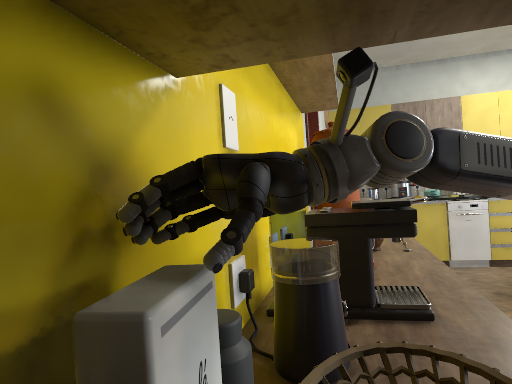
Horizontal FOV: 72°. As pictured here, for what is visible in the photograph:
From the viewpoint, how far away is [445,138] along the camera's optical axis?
0.35 meters

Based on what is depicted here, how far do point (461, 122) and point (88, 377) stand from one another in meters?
5.29

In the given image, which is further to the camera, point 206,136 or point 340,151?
point 206,136

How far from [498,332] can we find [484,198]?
4544mm

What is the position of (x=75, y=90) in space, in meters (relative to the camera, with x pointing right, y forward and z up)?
(-0.155, 0.303, 0.087)

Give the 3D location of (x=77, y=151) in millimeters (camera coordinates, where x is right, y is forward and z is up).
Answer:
(-152, 301, 35)

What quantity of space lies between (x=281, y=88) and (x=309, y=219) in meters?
0.76

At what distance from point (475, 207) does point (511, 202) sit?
0.40 meters

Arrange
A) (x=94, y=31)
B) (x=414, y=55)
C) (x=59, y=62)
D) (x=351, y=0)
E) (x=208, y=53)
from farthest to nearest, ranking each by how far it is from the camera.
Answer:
(x=414, y=55)
(x=208, y=53)
(x=94, y=31)
(x=351, y=0)
(x=59, y=62)

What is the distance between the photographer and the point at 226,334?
35.7cm

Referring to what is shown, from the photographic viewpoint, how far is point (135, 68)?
394 mm

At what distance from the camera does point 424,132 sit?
13.56 inches

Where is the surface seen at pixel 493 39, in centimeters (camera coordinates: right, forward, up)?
(292.9, 434.8, 188.0)

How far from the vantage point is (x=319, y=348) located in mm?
485

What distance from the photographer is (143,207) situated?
0.32m

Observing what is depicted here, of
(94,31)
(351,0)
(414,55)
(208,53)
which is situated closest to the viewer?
(351,0)

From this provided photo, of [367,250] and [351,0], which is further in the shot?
[367,250]

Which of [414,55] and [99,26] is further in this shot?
[414,55]

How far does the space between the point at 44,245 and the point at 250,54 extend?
0.30m

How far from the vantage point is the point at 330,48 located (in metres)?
0.42

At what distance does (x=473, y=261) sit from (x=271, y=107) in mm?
4409

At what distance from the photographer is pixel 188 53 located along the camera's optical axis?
405 millimetres

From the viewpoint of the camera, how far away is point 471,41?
14.320 feet
